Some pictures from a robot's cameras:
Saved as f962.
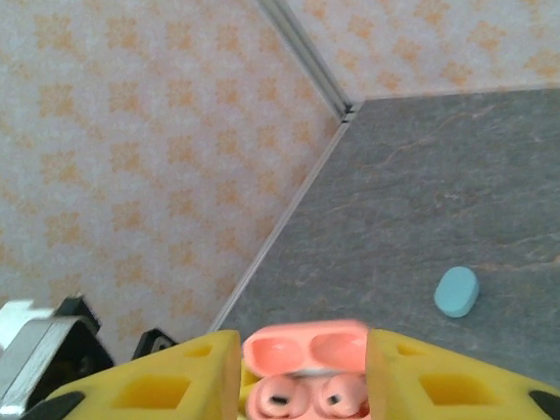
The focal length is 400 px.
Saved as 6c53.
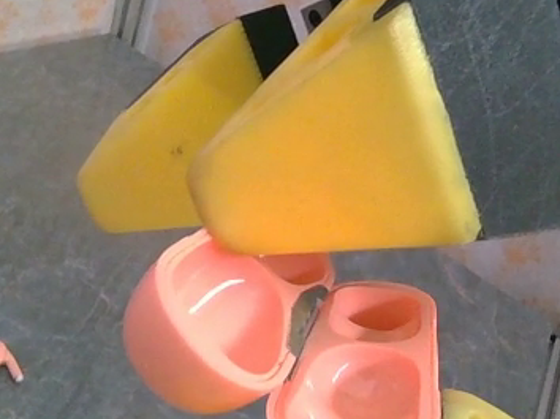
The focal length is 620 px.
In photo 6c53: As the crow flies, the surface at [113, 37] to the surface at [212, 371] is 880mm.
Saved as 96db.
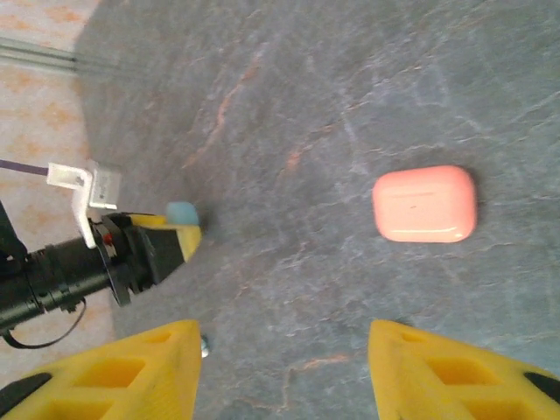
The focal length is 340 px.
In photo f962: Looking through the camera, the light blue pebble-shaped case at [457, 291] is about 456mm away.
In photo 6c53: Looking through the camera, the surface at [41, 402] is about 429mm away.
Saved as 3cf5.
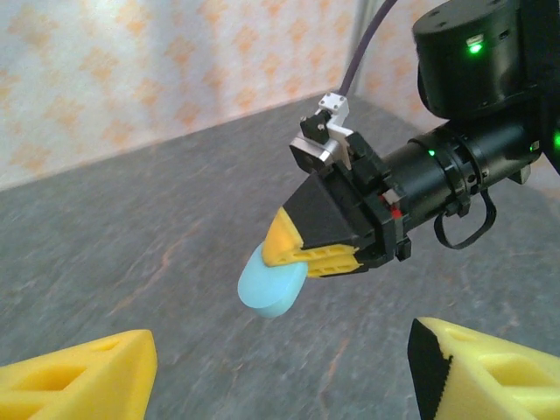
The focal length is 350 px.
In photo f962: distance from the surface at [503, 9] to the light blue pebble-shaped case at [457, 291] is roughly 398mm
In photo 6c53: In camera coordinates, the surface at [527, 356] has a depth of 645mm.
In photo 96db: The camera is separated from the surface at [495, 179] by 189mm.
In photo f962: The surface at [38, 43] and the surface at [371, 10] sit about 512mm from each other.
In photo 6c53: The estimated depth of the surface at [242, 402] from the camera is 74mm.
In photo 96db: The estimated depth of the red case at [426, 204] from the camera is 199mm.
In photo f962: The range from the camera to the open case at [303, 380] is 169mm.
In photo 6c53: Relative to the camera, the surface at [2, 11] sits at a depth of 742mm.
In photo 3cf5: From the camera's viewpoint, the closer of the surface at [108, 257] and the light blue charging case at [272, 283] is the light blue charging case at [272, 283].
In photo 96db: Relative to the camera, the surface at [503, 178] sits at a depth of 186mm.
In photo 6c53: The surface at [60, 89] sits 732mm from the camera.
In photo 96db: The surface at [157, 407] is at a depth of 63mm.
